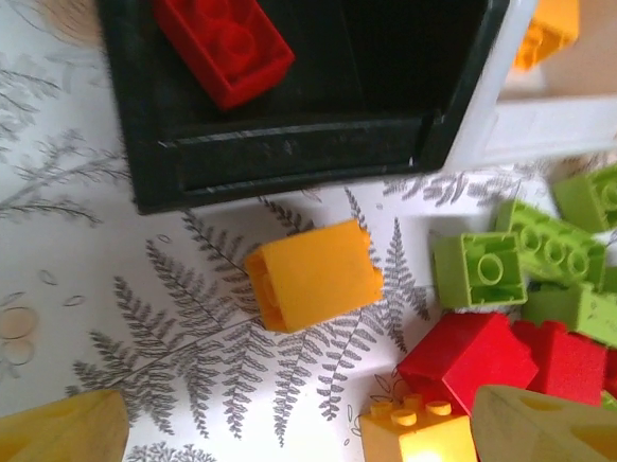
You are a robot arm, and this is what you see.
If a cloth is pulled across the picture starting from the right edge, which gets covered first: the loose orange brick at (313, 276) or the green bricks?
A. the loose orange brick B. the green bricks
B
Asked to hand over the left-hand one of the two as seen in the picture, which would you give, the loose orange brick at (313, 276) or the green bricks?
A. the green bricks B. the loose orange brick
B
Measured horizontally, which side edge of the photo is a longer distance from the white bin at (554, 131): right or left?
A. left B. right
A
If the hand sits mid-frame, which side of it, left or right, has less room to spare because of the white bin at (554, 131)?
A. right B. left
A
